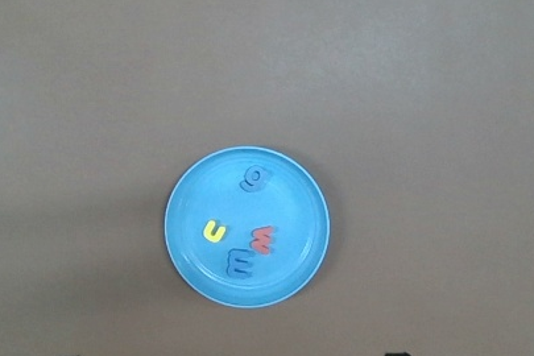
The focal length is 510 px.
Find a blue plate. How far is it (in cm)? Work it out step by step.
Pixel: (247, 223)
Edge pixels: (165, 227), (328, 227)
Apparent size = 328 − 165 = 163 px
Actual size ≈ 19.7 cm
Distance = focal length × actual size / apparent size = 510 × 19.7 / 163 = 61.6 cm
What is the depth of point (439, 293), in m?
0.644
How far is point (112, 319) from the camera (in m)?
0.655
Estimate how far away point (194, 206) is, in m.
0.628
